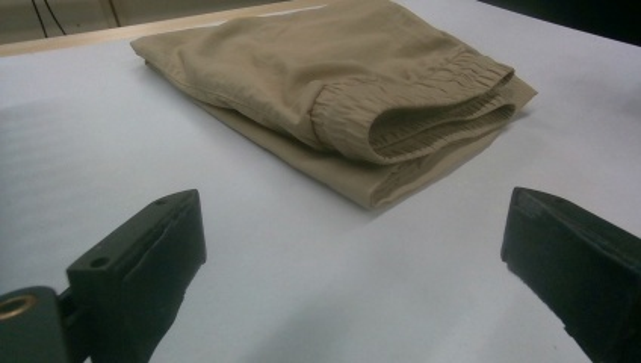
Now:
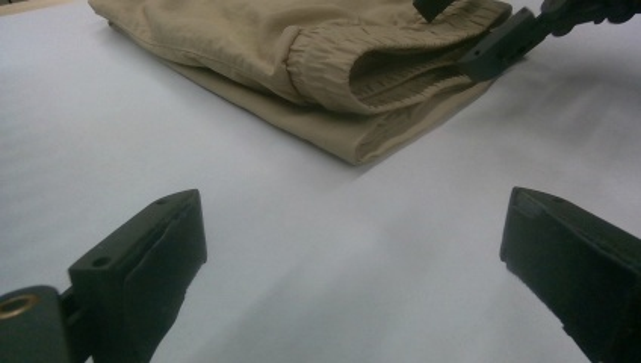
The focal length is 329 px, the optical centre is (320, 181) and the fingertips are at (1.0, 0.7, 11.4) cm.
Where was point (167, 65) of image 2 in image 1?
[197, 104]
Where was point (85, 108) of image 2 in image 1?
[120, 140]
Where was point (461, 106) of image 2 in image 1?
[468, 158]
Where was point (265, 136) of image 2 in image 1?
[285, 177]
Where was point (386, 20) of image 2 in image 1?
[399, 75]
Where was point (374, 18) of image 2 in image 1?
[388, 73]
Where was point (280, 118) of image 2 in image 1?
[300, 161]
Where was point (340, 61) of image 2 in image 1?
[362, 118]
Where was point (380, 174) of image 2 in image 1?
[392, 218]
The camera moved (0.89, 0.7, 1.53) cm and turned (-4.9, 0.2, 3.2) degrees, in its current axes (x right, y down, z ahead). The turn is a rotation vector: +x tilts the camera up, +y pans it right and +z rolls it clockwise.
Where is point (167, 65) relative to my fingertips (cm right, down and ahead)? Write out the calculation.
In image 1: (197, 104)
Lens distortion: small
Without the rotation = (197, 104) rotated by (4.9, -0.2, -3.2) degrees = (188, 81)
Shift in x = 188 - 167 = 21 px
Pixels from centre = 188 - 320 = -132 px
Depth = (focal length × move right - pixels from centre × move ahead) / shift = (329 × 0.89 - (-132) × 1.53) / 21 = (292.81 - (-201.96)) / 21 = 494.77 / 21 = 23.6 cm
Right of the camera = (x - centre x) × depth / focal length = (167 - 320) × 23.6 / 329 = -11.0 cm
Down from the camera = (y - centre y) × depth / focal length = (65 - 181) × 23.6 / 329 = -8.3 cm
Offset = (right, down, depth) - fingertips = (-11.0, -8.3, 23.6) - (1.0, 0.7, 11.4) = (-12.0, -9.0, 12.2) cm
Is that point where the fingertips would close? no
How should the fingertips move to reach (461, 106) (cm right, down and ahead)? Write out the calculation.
In image 1: (468, 158)
Lens distortion: small
Without the rotation = (468, 158) rotated by (4.9, -0.2, -3.2) degrees = (466, 121)
Shift in y = 121 - 106 = 15 px
Pixels from centre = 121 - 181 = -60 px
Depth = (focal length × move down - pixels from centre × move ahead) / shift = (329 × 0.7 - (-60) × 1.53) / 15 = (230.3 - (-91.8)) / 15 = 322.1 / 15 = 21.5 cm
Right of the camera = (x - centre x) × depth / focal length = (461 - 320) × 21.5 / 329 = 9.2 cm
Down from the camera = (y - centre y) × depth / focal length = (106 - 181) × 21.5 / 329 = -4.9 cm
Offset = (right, down, depth) - fingertips = (9.2, -4.9, 21.5) - (1.0, 0.7, 11.4) = (8.2, -5.6, 10.1) cm
Is that point where the fingertips would close? no
